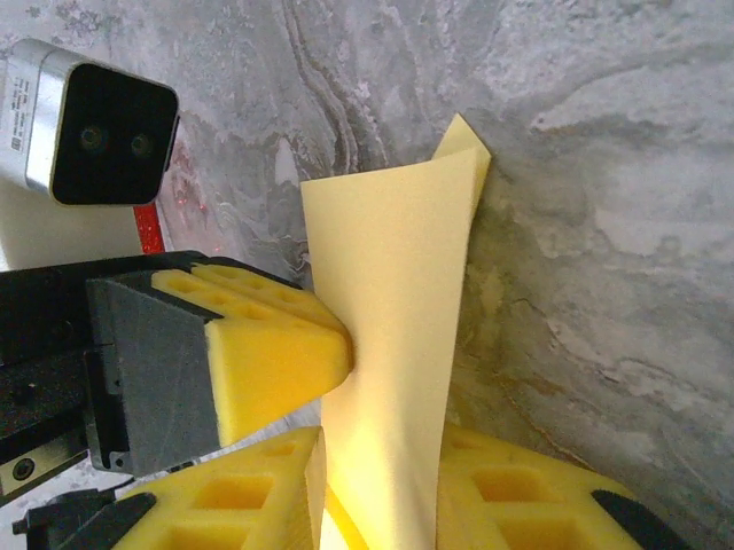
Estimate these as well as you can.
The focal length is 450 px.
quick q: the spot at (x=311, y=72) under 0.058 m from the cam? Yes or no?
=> No
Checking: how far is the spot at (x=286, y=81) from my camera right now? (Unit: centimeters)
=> The spot at (x=286, y=81) appears at a camera distance of 15.8 cm.
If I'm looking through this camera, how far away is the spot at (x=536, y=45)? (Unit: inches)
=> The camera sees the spot at (x=536, y=45) at a depth of 3.0 in.
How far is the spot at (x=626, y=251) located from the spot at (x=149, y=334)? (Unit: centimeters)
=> The vector from the spot at (x=626, y=251) to the spot at (x=149, y=334) has a length of 11.0 cm.
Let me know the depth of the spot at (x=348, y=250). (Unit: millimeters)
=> Relative to the camera, the spot at (x=348, y=250) sits at a depth of 118 mm.
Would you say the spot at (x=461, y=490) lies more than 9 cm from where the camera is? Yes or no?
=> No
